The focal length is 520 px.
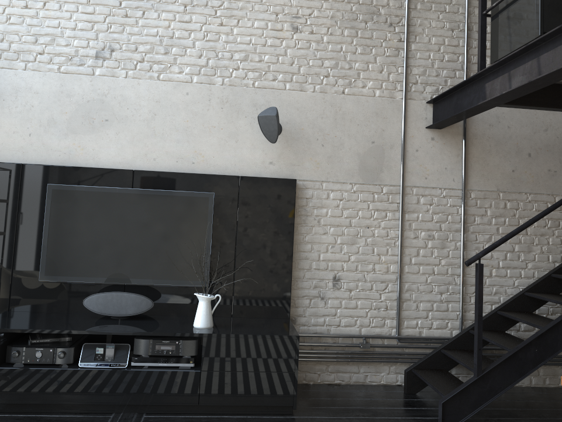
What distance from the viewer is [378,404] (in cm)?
408

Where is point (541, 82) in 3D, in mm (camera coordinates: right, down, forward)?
(1542, -756, 2991)

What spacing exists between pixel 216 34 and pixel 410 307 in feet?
9.63

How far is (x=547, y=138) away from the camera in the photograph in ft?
15.5

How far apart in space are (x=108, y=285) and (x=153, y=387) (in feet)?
3.20

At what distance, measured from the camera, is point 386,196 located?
458cm

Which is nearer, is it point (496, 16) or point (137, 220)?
point (496, 16)

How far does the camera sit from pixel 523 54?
3173mm

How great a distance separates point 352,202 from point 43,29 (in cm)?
302

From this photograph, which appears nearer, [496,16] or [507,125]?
[496,16]

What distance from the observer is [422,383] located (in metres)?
4.37

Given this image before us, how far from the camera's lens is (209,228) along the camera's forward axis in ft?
14.0

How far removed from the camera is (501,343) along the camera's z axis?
3951mm

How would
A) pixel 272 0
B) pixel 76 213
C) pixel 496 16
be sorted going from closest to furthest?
pixel 496 16
pixel 76 213
pixel 272 0

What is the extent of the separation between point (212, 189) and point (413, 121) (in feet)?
6.23

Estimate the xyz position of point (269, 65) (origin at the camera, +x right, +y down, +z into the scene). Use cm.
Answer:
(-10, -128, 449)

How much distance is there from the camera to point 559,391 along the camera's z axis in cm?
462

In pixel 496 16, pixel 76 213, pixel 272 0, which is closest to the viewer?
pixel 496 16

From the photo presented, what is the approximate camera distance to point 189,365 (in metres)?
3.77

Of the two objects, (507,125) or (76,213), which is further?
(507,125)

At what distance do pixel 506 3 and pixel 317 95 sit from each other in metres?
1.69

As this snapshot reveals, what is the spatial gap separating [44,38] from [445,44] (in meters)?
3.53

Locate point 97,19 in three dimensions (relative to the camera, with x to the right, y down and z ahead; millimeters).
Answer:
(-1570, -1633, 4339)
